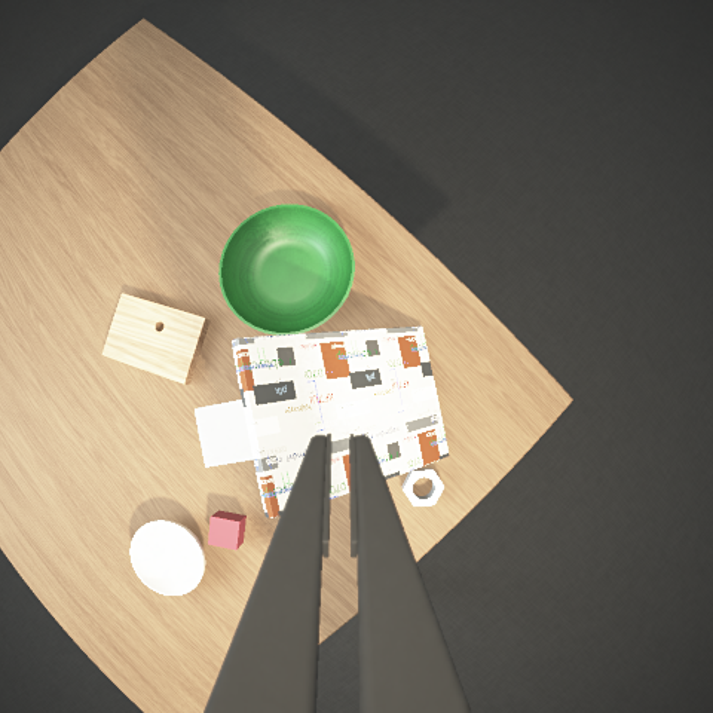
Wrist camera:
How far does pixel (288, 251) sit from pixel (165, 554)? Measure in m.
Around 0.384m.
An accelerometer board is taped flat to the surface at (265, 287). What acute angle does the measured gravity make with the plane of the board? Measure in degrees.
Around 88°.
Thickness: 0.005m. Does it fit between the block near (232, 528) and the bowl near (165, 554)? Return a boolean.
True
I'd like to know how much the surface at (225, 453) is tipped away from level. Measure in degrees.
Around 0°.
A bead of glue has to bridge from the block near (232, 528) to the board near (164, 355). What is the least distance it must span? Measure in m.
Around 0.147m.
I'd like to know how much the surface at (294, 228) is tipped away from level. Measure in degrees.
Around 40°.
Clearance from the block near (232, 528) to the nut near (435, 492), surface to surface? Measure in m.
Around 0.176m.
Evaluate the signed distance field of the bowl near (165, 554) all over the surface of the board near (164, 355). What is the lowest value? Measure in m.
Around 0.155m.
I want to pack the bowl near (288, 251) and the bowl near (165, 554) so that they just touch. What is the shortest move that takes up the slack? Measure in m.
Around 0.231m.
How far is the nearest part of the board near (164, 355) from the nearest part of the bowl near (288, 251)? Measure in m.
Around 0.035m.
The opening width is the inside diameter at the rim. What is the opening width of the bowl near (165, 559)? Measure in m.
Around 0.088m.
